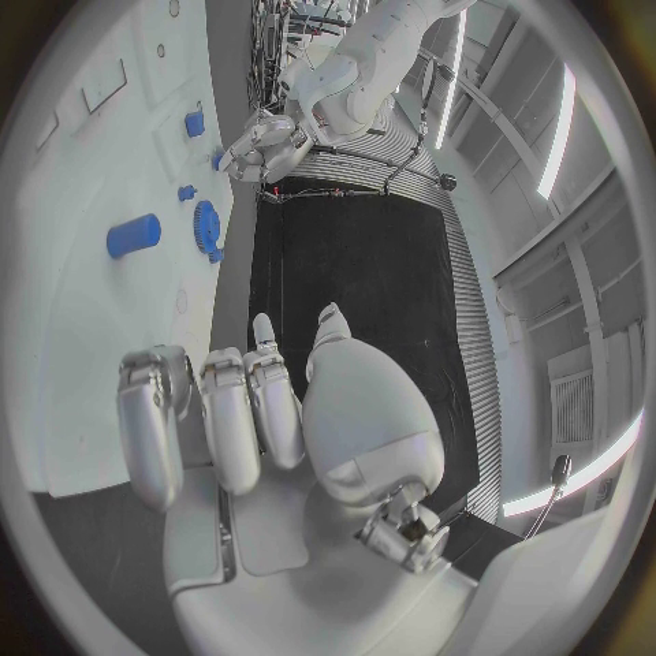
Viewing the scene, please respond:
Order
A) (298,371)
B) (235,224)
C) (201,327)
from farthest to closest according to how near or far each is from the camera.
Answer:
(298,371) → (235,224) → (201,327)

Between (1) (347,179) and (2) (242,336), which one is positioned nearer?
(2) (242,336)

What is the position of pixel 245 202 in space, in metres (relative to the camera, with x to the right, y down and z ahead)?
(-0.227, -0.297, 0.475)

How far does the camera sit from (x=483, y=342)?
41.58 inches

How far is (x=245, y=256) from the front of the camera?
522 millimetres

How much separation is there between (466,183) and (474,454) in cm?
219.2

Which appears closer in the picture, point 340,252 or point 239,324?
point 239,324

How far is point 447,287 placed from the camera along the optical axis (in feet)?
3.49

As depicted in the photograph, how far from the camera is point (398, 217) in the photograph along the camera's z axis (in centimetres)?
107.5

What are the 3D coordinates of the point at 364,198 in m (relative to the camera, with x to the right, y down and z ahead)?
(0.268, -0.649, 1.039)

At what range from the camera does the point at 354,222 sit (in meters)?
1.00

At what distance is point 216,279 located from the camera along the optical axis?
28.4 centimetres

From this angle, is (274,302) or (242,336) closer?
(242,336)

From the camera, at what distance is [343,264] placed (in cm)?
93.9

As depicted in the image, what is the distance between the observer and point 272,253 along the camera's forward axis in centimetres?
88.1

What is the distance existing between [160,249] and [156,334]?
6.5 cm

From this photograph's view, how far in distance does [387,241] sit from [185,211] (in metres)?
1.06

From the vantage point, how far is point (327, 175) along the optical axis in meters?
0.93

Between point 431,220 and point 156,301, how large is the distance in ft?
5.06

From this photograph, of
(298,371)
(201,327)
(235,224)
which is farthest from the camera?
(298,371)

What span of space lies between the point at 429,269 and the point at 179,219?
4.121 feet

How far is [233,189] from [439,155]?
234.6 cm

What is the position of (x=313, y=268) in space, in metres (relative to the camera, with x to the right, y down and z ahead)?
(-0.040, -0.237, 0.907)
